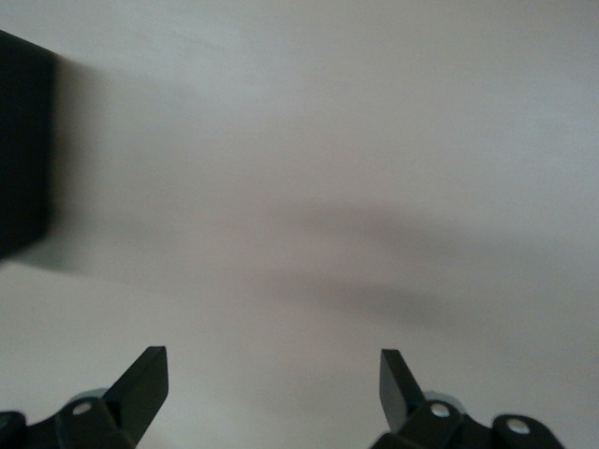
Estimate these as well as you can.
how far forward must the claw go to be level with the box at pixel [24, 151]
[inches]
Around 8.9 in forward.

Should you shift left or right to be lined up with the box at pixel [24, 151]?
Looks like left.

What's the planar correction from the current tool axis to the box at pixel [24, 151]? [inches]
The gripper should go 10.9 in left and 4.4 in up.

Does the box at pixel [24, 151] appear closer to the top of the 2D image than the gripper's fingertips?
Yes.

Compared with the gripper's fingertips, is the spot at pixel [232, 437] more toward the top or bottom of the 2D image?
The spot at pixel [232, 437] is closer to the bottom edge than the gripper's fingertips.

